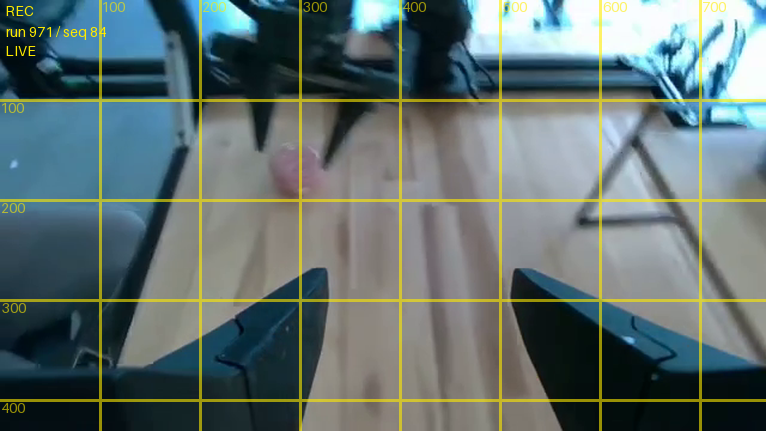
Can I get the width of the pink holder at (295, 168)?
approx. 0.063 m
